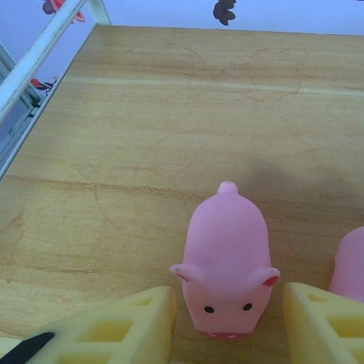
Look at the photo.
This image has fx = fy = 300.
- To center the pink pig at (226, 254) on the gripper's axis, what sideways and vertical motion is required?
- 0.1 cm to the left, then 1.4 cm up
